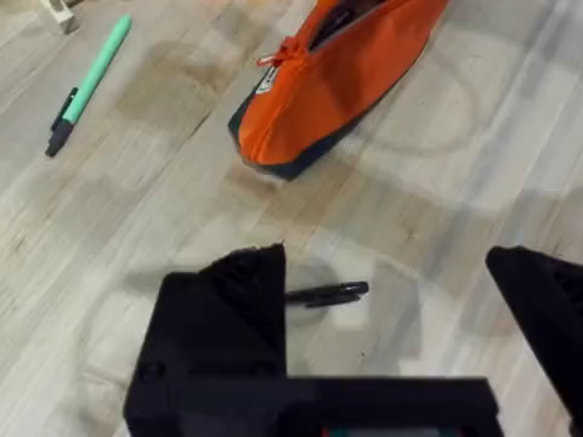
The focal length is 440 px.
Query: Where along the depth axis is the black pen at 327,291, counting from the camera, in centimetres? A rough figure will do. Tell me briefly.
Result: The z-distance from the camera to the black pen at 327,291 is 37cm.
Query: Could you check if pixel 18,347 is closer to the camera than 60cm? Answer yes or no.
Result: Yes.
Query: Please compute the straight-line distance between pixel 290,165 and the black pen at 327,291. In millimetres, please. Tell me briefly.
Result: The estimated distance from the black pen at 327,291 to pixel 290,165 is 111mm.
